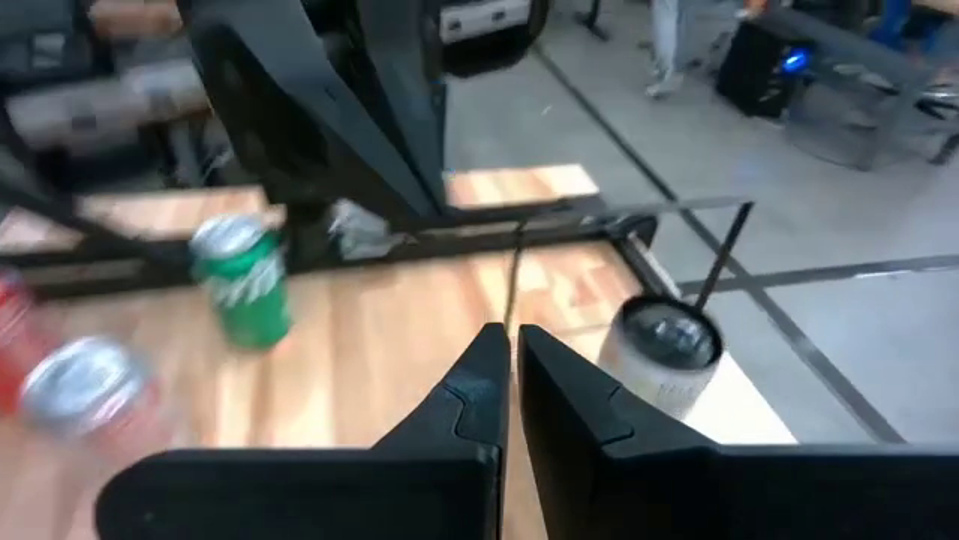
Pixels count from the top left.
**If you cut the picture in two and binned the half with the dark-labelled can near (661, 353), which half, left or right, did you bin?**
right

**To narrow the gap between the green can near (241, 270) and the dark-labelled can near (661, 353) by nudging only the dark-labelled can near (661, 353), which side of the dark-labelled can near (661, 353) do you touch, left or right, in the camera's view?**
right

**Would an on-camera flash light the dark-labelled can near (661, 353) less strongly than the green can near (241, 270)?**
no

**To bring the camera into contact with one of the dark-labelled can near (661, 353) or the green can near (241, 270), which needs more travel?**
the green can

